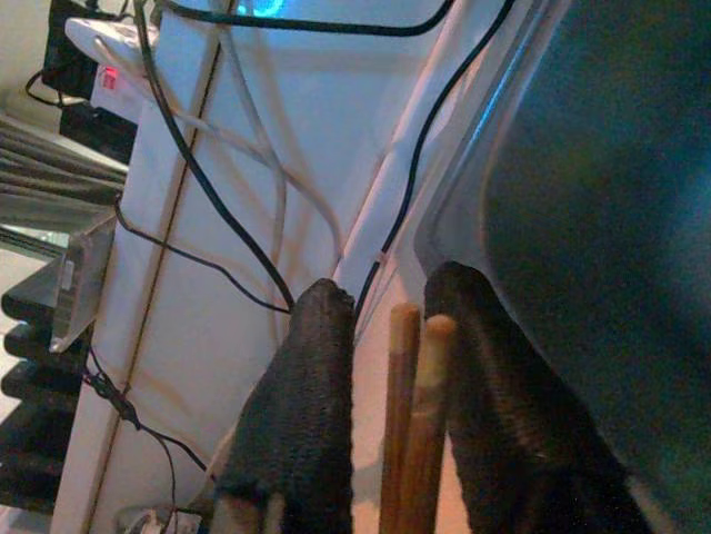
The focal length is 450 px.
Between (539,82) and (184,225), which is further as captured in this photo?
(184,225)

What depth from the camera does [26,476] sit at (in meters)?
0.588

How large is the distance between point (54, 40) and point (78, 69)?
2.6 centimetres

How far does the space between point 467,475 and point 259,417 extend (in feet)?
0.123

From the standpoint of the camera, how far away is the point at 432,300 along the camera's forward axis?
3.93 inches

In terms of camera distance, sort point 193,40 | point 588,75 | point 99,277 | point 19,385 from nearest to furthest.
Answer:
point 588,75 → point 193,40 → point 99,277 → point 19,385

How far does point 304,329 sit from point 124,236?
372 mm

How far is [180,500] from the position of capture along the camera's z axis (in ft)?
1.815

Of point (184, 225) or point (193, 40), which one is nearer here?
point (193, 40)

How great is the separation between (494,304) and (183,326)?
0.413 meters

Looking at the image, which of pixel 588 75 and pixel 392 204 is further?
pixel 392 204

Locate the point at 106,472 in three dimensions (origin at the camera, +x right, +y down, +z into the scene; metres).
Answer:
(-0.309, 0.245, 0.540)

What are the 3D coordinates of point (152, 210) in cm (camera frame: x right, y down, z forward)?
(-17.9, -5.0, 38.3)

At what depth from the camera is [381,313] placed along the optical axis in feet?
1.268

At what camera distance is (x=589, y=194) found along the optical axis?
0.960 ft

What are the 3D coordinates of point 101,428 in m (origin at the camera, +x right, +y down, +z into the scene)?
(-0.285, 0.175, 0.489)

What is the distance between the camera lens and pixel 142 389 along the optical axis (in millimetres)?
479

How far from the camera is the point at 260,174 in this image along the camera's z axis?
0.383m

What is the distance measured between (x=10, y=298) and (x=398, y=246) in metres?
0.417

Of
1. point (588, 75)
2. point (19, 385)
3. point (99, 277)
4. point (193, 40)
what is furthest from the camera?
point (19, 385)

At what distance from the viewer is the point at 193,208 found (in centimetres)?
39.3

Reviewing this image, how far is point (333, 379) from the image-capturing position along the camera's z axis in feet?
0.223

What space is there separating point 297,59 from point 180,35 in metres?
0.086
